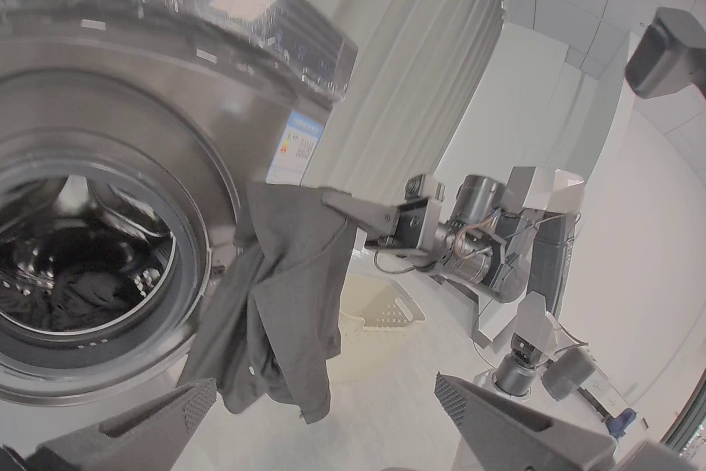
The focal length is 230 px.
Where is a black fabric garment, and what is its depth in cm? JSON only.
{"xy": [268, 336], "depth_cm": 20.3}
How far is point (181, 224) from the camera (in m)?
0.24
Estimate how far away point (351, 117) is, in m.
0.90
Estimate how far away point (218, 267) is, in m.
0.33
